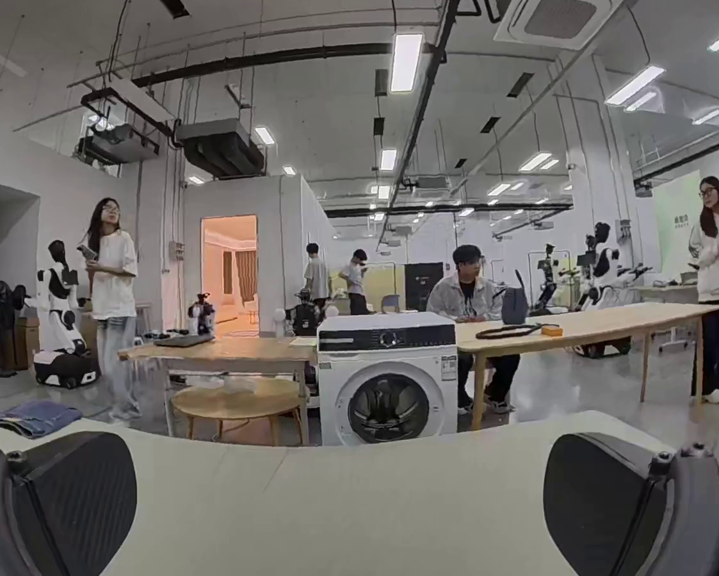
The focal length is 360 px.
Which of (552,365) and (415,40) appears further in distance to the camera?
(552,365)

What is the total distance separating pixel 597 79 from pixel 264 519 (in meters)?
8.287

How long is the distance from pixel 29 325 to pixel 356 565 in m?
5.169

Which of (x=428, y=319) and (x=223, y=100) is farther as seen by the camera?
(x=223, y=100)

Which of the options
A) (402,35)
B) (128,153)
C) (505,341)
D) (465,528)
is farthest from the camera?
(128,153)

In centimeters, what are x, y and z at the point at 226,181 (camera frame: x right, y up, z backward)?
(-253.1, 201.6, -640.6)

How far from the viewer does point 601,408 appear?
2239 millimetres

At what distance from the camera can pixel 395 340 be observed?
148.7cm

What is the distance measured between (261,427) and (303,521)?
78.42 inches

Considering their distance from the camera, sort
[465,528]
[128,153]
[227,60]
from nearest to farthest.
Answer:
[465,528], [227,60], [128,153]

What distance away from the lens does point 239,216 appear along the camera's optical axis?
6.418m

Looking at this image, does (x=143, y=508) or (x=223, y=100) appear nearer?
(x=143, y=508)

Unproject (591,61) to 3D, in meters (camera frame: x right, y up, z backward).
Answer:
(4.830, 4.443, -5.479)

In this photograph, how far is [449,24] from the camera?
3092 millimetres

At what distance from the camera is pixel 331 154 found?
9595mm

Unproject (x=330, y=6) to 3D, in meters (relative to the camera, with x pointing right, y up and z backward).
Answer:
(-0.400, 4.325, -4.477)

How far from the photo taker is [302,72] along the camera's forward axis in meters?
6.404

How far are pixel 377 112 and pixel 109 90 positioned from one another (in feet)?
20.724

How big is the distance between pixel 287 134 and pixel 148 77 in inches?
224.47

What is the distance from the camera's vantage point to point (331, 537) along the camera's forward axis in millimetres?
576

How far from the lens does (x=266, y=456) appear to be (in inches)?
36.34

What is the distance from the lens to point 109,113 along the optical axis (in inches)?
182.61

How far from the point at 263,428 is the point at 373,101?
7.551 m
